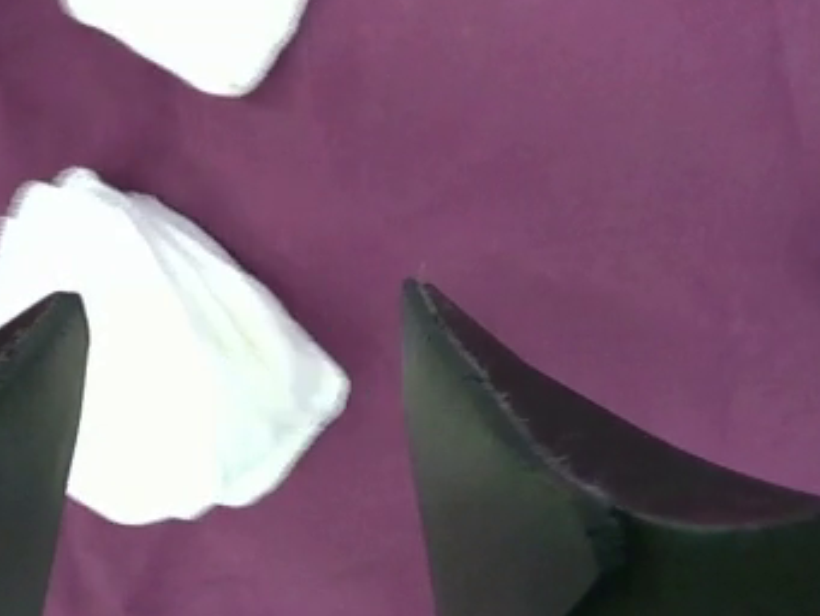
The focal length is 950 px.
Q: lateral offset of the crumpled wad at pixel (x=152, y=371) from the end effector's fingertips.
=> Left by 2.0 centimetres
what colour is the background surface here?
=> it's a purple, plum-like colour.
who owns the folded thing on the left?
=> can't tell from a photo
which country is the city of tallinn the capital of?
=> tallinn is the capital of estonia.
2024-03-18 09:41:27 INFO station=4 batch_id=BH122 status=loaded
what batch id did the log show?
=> the batch id in the log is BH122.
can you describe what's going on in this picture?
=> two dark gripper fingers reach in from the bottom over a purple surface. a white, folded, soft-looking wad lies on the left, partly behind the left finger. another white piece is cut off by the top edge.
